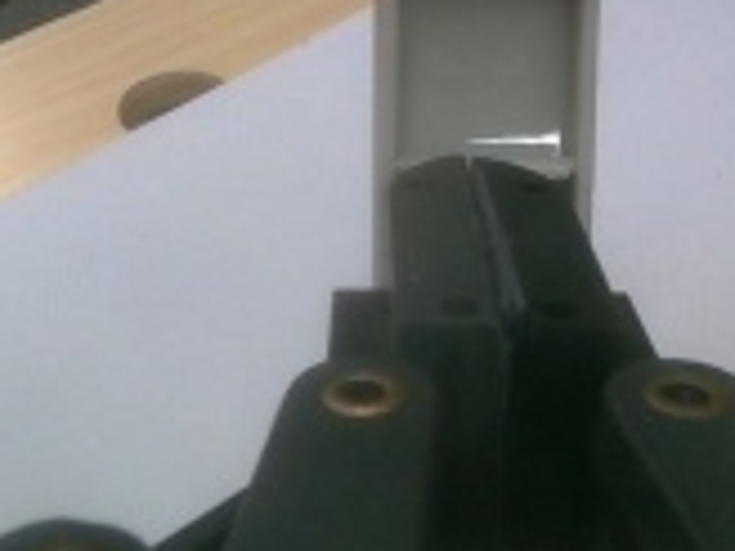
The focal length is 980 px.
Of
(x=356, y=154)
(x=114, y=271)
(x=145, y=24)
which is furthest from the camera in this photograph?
(x=145, y=24)

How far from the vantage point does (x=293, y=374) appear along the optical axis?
277 millimetres

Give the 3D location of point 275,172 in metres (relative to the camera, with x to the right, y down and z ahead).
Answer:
(-0.031, -0.036, 0.334)

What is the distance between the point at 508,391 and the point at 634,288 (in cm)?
23.9

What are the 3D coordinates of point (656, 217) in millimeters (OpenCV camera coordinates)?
(100, -20, 334)

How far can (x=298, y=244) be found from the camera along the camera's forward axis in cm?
31.2

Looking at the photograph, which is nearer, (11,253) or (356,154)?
(11,253)

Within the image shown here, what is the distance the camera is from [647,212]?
13.19 inches

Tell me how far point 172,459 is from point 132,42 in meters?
0.219

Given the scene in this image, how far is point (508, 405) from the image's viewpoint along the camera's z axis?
3.29 inches

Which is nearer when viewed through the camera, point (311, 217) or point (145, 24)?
point (311, 217)

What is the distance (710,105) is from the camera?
38.1 cm

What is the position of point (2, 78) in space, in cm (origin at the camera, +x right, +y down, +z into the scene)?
(-14.7, -8.0, 38.7)

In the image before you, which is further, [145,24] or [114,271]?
[145,24]

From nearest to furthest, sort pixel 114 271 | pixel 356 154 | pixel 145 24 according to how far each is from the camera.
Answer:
pixel 114 271 → pixel 356 154 → pixel 145 24

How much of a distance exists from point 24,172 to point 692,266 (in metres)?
0.237

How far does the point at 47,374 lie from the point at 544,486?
8.38 inches

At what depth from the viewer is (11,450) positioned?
0.255m

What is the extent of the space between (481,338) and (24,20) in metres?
1.565

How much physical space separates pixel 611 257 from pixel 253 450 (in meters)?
0.135

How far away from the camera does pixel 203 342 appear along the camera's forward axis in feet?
0.928

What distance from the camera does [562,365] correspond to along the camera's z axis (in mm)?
83

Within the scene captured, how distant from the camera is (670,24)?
1.371ft
